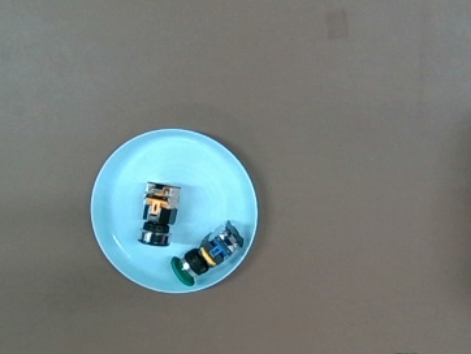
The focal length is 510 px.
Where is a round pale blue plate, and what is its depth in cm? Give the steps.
Pixel: (186, 159)
Edges: (91, 210), (256, 210)
Apparent size = 256 - 91 = 165 px
Actual size ≈ 18.6 cm
Depth = focal length * actual size / apparent size = 510 * 18.6 / 165 = 57.5 cm
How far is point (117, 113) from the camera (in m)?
0.562
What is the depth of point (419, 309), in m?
0.585
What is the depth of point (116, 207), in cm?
57.5
